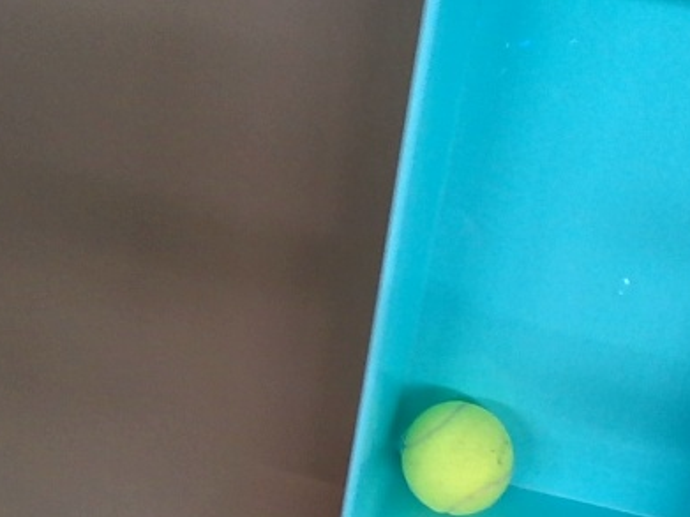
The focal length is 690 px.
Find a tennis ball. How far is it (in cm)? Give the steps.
Position in the image: (456, 447)
Edges: (457, 401), (457, 514)
Apparent size = 514 − 401 = 113 px
Actual size ≈ 6.3 cm
Depth = focal length × actual size / apparent size = 690 × 6.3 / 113 = 38.5 cm
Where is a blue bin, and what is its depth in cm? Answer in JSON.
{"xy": [675, 240], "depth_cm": 35.7}
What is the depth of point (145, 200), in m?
0.400
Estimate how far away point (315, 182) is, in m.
0.378
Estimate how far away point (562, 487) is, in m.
0.432
